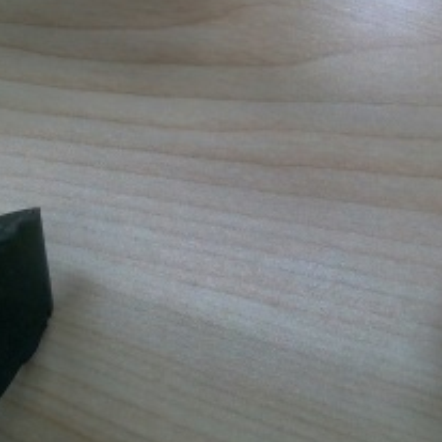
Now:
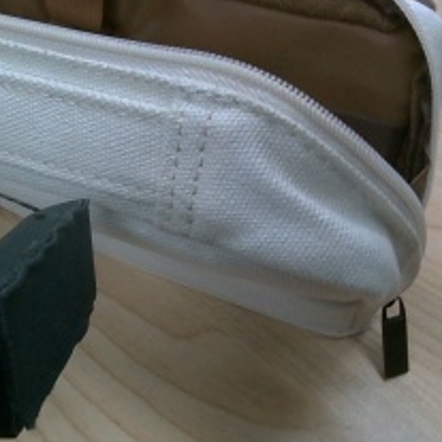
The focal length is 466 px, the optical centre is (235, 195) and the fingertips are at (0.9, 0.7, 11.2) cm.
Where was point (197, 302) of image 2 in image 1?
out of view
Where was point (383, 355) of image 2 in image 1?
out of view
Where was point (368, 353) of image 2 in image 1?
out of view
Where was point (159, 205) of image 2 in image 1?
out of view
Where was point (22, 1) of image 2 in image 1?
out of view
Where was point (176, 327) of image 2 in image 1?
out of view
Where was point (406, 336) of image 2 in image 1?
out of view
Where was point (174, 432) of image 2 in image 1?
[66, 62]
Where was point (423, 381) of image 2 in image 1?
out of view
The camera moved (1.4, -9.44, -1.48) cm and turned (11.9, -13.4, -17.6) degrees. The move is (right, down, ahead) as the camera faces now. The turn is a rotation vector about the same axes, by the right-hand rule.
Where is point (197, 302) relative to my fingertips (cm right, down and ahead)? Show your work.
In image 1: out of view, so can't triangulate
Depth ≈ 18.2 cm
Right of the camera = (x − centre x) × depth / focal length = (197 − 235) × 18.2 / 466 = -1.5 cm
Down from the camera = (y − centre y) × depth / focal length = (302 − 195) × 18.2 / 466 = 4.2 cm
Offset = (right, down, depth) − fingertips = (-1.5, 4.2, 18.2) − (0.9, 0.7, 11.2) = (-2.4, 3.5, 7.0) cm
If I closed now, would that point be between the fingertips? no
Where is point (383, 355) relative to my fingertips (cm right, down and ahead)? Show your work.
In image 1: out of view, so can't triangulate
Depth ≈ 16.6 cm
Right of the camera = (x − centre x) × depth / focal length = (383 − 235) × 16.6 / 466 = 5.3 cm
Down from the camera = (y − centre y) × depth / focal length = (355 − 195) × 16.6 / 466 = 5.7 cm
Offset = (right, down, depth) − fingertips = (5.3, 5.7, 16.6) − (0.9, 0.7, 11.2) = (4.4, 5.0, 5.4) cm
If I closed now, would that point be between the fingertips? no
